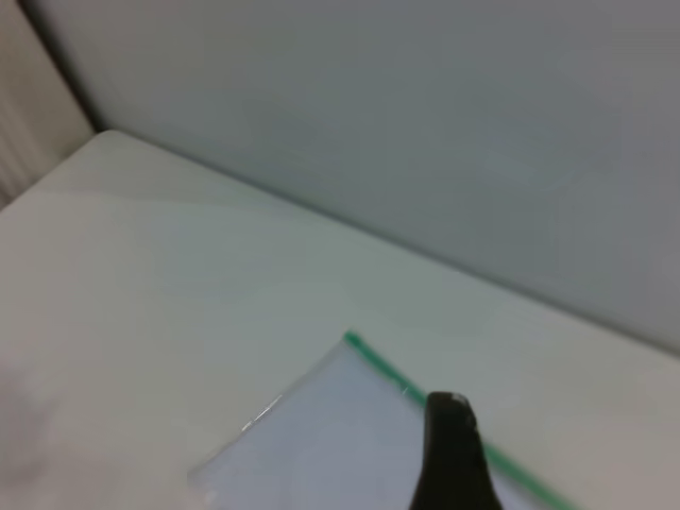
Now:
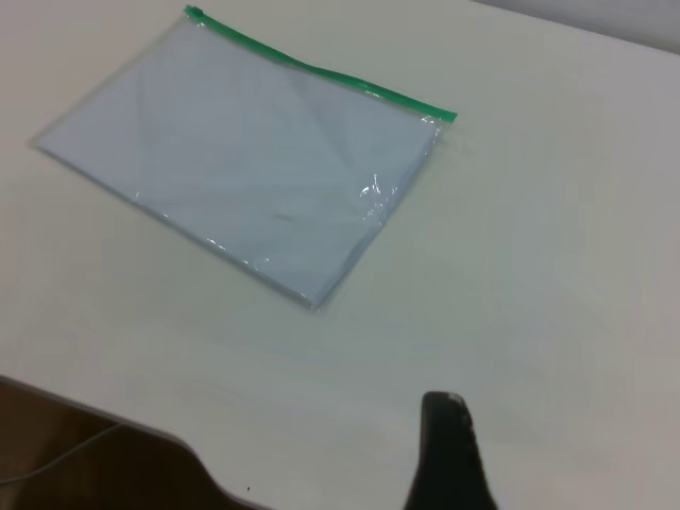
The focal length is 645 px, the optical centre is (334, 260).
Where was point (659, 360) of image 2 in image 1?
out of view
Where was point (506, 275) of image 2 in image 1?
out of view
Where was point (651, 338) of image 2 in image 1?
out of view
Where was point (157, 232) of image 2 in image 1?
out of view
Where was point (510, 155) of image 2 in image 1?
out of view
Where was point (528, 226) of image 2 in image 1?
out of view
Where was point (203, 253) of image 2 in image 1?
out of view
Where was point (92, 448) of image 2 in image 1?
out of view
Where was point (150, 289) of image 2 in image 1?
out of view
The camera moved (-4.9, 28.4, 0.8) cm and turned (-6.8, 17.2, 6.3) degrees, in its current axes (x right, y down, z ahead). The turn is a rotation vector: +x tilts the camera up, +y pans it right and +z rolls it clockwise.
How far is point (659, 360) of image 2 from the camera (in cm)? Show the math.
In image 1: out of view, so can't triangulate
Depth ≈ 50.2 cm
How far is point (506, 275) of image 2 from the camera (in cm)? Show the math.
In image 1: out of view, so can't triangulate
Depth ≈ 53.8 cm
